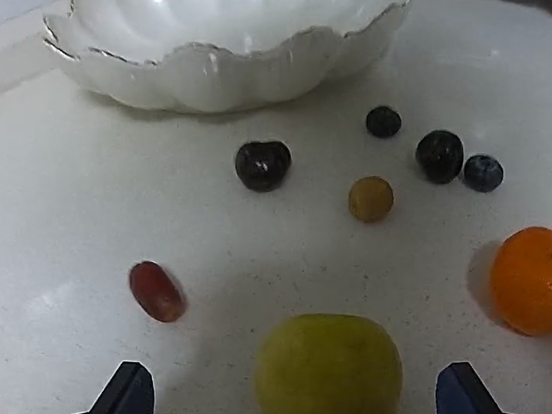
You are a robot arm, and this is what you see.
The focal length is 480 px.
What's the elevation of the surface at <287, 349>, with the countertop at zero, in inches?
1.7
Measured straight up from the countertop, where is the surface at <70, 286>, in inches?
0.0
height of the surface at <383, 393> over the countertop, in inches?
1.4
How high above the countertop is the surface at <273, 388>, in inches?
1.4
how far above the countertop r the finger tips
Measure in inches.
1.9
